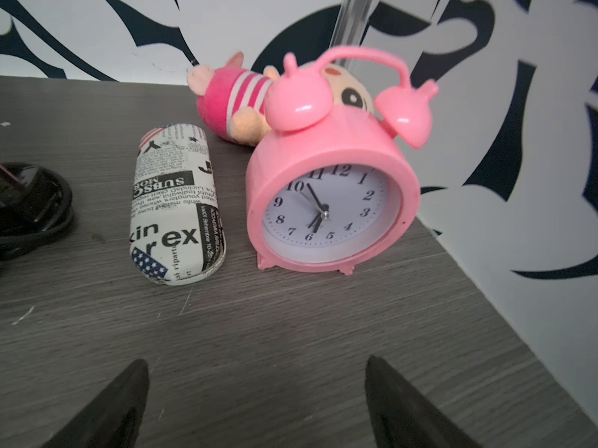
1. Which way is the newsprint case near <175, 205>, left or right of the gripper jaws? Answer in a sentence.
In the photo, the newsprint case near <175, 205> is found to the left of the gripper.
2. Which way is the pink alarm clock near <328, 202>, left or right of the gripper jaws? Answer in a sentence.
In the photo, the pink alarm clock near <328, 202> is found to the right of the gripper.
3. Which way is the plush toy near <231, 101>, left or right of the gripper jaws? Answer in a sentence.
In the photo, the plush toy near <231, 101> is found to the left of the gripper.
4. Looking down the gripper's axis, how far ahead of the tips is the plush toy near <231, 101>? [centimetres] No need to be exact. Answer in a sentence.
Depth-wise, along the approach, the plush toy near <231, 101> lies in front of the fingers by 20 cm.
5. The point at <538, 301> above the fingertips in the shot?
Yes.
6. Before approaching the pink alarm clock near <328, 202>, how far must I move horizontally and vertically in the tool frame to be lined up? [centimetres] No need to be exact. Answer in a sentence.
The in-plane displacement from the gripper axis to the pink alarm clock near <328, 202> amounts to 4 cm right and 3 cm up.
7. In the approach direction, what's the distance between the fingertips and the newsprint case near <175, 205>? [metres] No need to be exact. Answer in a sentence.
Along the tool axis, the newsprint case near <175, 205> sits beyond the tool tip by 0.09 m.
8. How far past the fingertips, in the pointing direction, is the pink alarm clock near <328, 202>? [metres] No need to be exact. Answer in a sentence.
Ignoring sideways offset, the pink alarm clock near <328, 202> is ahead of the fingertips along the approach axis by 0.08 m.
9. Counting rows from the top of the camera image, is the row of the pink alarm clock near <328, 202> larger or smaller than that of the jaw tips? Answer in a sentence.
The row number is smaller for the pink alarm clock near <328, 202>.
